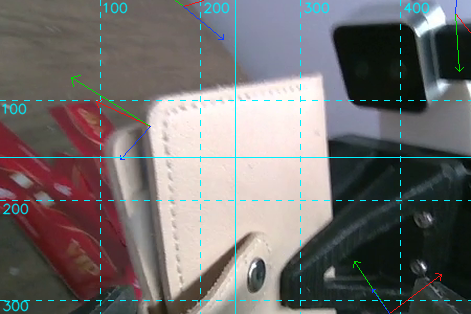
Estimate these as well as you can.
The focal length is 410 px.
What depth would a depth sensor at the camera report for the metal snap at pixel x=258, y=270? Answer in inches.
4.7in
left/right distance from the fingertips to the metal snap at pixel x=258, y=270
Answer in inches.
left: 0.2in
